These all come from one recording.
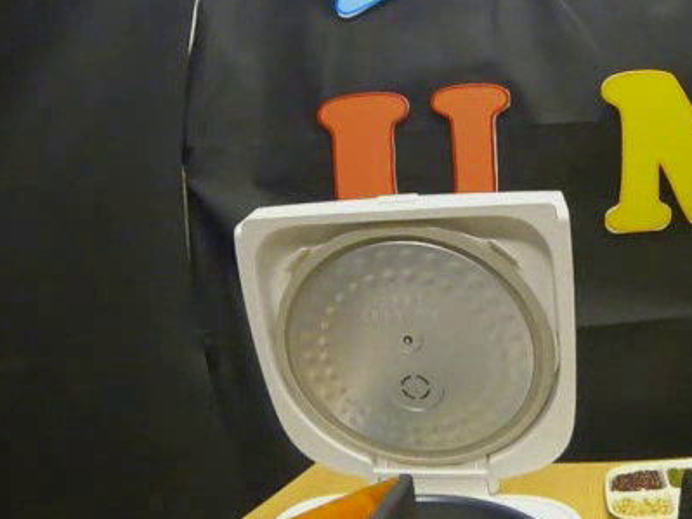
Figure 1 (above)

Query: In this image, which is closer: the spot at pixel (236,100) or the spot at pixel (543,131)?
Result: The spot at pixel (543,131).
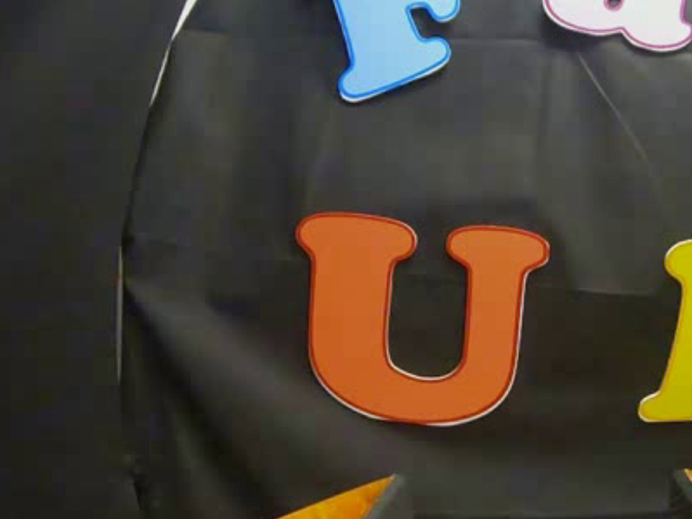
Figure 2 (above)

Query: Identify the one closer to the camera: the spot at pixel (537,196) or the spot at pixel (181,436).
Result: The spot at pixel (537,196).
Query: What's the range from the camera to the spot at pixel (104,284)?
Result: 707 millimetres.
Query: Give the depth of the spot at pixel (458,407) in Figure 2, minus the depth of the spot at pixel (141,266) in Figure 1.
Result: -239 millimetres.
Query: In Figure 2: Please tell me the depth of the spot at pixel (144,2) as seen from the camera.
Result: 685 millimetres.
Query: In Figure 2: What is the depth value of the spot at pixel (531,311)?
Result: 616 millimetres.
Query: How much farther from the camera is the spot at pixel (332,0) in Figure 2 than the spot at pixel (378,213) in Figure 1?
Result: 389 millimetres.
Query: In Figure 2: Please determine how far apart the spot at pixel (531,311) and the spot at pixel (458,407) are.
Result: 158 millimetres.
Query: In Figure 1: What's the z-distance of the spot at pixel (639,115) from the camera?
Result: 707 millimetres.
